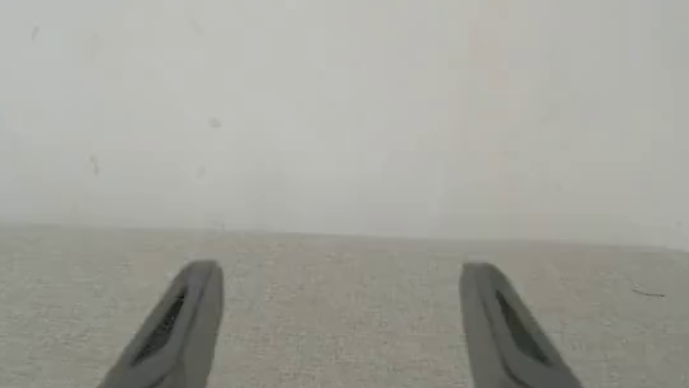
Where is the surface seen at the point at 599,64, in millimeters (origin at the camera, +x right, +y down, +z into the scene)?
(216, -110, 530)

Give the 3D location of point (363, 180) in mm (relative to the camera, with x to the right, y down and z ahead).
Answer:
(19, -12, 607)

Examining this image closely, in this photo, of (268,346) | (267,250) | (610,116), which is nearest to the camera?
(268,346)

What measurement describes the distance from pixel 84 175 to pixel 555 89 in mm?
466

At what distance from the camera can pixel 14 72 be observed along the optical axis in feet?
1.963

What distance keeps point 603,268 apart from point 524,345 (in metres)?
0.381

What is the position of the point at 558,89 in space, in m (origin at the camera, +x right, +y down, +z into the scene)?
(0.187, -0.091, 0.544)

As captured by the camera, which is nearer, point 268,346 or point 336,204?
point 268,346

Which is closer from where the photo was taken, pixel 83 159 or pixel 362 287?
pixel 362 287

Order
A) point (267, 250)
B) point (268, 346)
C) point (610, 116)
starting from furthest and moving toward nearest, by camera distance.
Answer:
1. point (610, 116)
2. point (267, 250)
3. point (268, 346)

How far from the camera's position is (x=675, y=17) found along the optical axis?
0.505 meters

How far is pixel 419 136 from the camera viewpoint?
580 millimetres

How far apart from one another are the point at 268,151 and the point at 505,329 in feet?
1.726

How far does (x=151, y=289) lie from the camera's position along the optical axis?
38.9cm

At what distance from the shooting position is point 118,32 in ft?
1.856

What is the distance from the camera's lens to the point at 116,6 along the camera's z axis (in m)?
0.556

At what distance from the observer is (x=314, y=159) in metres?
0.602

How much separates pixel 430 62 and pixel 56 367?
14.85 inches

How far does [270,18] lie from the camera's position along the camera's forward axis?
54.3 cm

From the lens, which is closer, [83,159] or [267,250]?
[267,250]

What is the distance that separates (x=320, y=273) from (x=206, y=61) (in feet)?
0.848

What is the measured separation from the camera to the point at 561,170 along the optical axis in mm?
580

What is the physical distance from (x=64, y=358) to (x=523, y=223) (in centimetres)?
43.3
